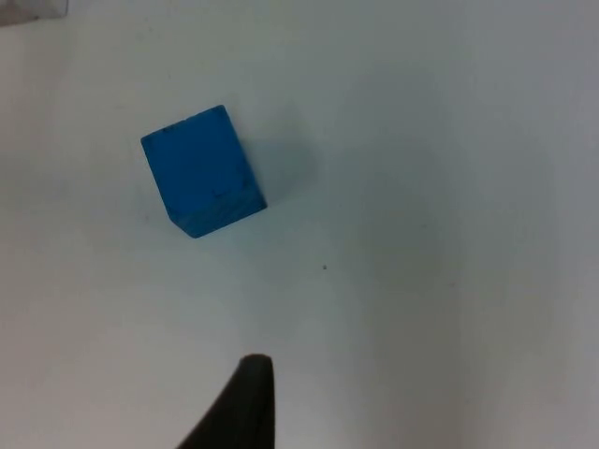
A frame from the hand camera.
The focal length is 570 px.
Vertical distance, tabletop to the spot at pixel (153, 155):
5.0cm
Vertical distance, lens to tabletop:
32.8cm
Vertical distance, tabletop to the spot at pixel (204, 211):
4.2cm
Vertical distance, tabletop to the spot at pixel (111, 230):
0.0cm
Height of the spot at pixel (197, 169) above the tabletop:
5.0cm
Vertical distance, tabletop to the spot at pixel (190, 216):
4.5cm
